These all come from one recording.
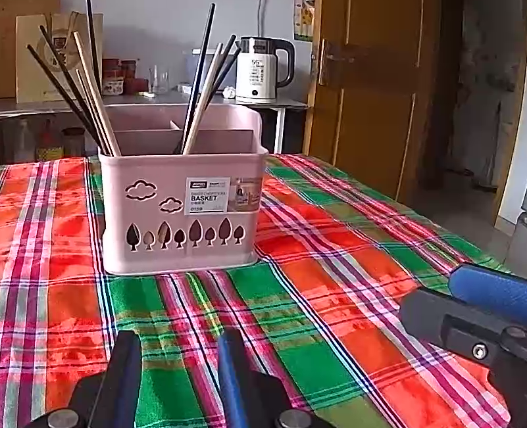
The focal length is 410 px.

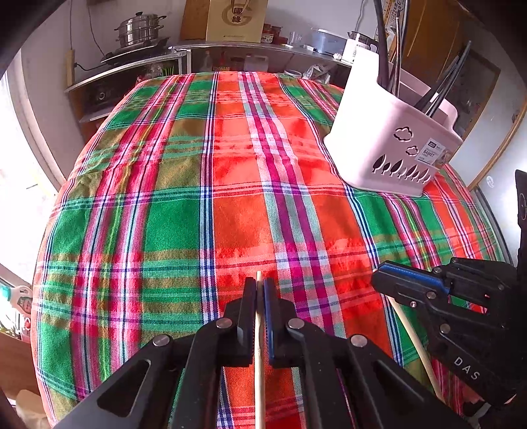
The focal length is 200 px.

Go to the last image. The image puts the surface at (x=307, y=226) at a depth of 15.9 cm.
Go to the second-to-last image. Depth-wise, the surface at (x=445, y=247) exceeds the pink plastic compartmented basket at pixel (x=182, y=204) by 12.6 cm.
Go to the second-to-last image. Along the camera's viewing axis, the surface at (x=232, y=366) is 9.5 cm out.
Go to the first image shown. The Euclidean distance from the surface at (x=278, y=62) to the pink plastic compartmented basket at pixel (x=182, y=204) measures 119.2 cm.
